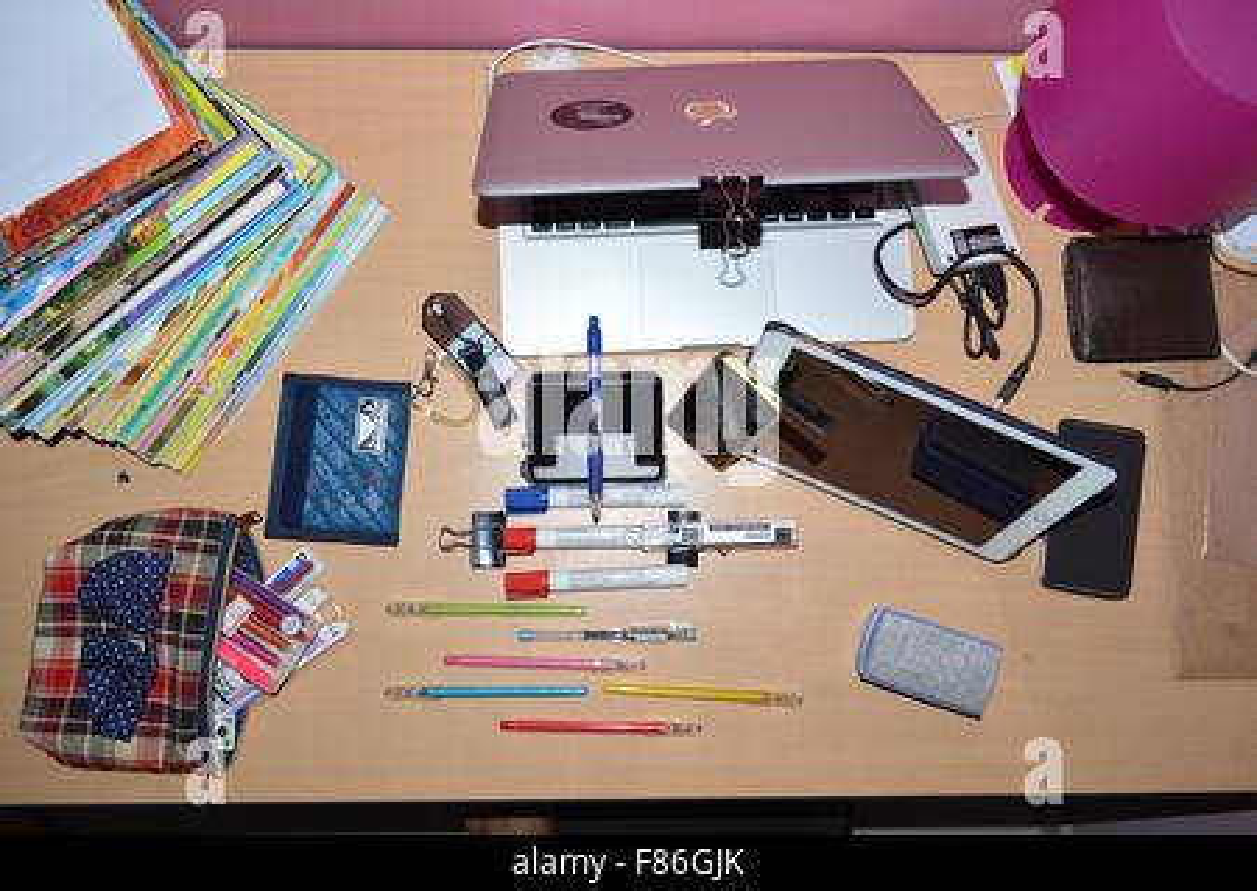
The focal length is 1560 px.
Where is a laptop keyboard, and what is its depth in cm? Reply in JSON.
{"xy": [677, 222], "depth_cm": 114.1}
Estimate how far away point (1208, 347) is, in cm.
113.3
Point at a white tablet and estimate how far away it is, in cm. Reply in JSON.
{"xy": [914, 448], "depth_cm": 105.5}
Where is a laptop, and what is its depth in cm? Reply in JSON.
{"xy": [646, 177], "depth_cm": 100.7}
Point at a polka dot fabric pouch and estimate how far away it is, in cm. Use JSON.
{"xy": [132, 641], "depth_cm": 108.0}
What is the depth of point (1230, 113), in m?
0.969
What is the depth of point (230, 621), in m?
1.098
